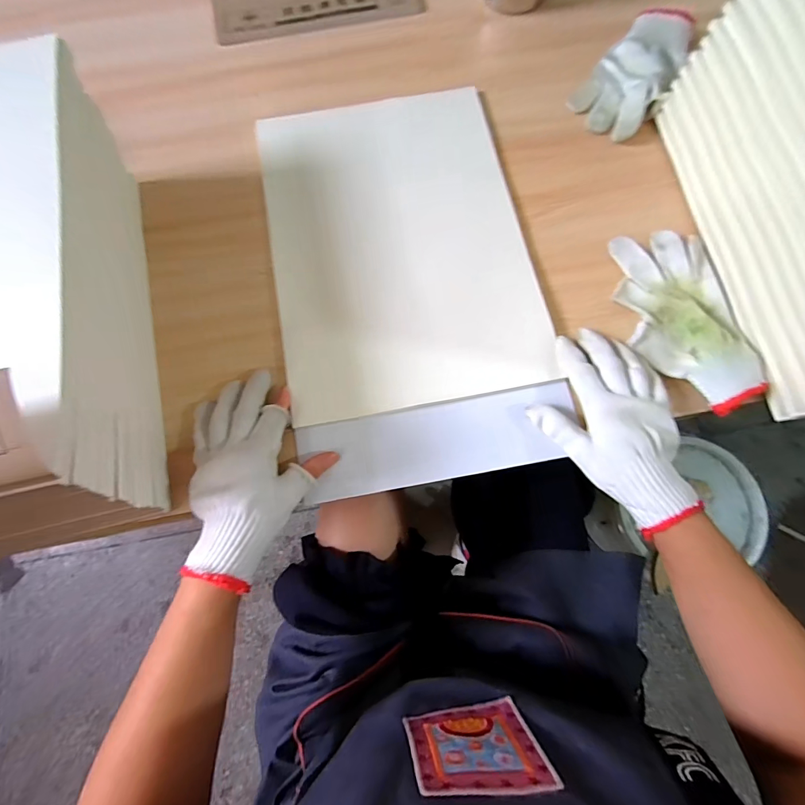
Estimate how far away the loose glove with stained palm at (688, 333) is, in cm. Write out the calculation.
Endpoints: (627, 237), (719, 415)
Actual size ≈ 19.4 cm
Apparent size = sqrt((719 - 627)^2 + (415 - 237)^2) = 200 px
Focal length ≈ 420 px
Distance from the camera = focal length * actual size / apparent size = 420 * 19.4 / 200 = 40.7 cm
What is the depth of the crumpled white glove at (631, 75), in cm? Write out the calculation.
Endpoints: (682, 10), (591, 132)
Actual size ≈ 17.6 cm
Apparent size = sqrt((682 - 591)^2 + (132 - 10)^2) = 152 px
Distance from the camera = focal length * actual size / apparent size = 420 * 17.6 / 152 = 48.6 cm
